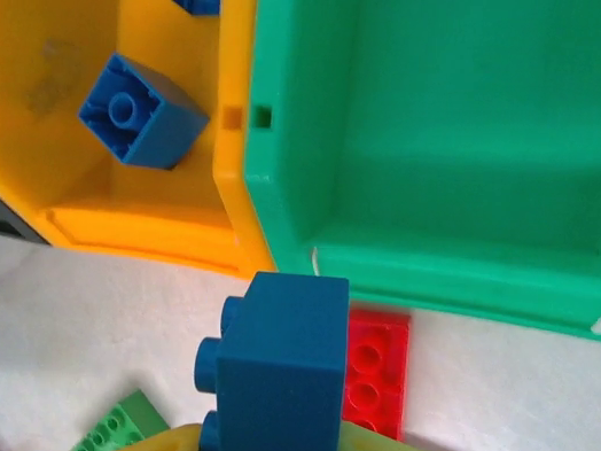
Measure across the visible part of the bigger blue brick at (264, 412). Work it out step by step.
Actual span ≈ 1.9 cm
Edges: (217, 410), (340, 416)
Apparent span = √((340 - 217)² + (416 - 410)²) = 123 px
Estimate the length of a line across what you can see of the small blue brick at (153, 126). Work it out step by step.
Actual span ≈ 4.6 cm
Edges: (95, 85), (187, 150)
Apparent span = √((187 - 95)² + (150 - 85)²) = 113 px
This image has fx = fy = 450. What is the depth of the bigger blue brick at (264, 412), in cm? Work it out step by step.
Distance = focal length × actual span / apparent span = 450 × 1.9 / 123 = 7.0 cm
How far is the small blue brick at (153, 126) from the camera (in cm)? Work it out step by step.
Distance = focal length × actual span / apparent span = 450 × 4.6 / 113 = 18.3 cm
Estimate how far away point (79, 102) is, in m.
0.208
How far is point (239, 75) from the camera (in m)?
0.124
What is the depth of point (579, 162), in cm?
15.7
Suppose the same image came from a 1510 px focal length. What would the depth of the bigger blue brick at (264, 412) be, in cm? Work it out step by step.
Distance = focal length × actual span / apparent span = 1510 × 1.9 / 123 = 23.3 cm
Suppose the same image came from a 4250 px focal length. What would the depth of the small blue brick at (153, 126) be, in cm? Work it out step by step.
Distance = focal length × actual span / apparent span = 4250 × 4.6 / 113 = 173.0 cm
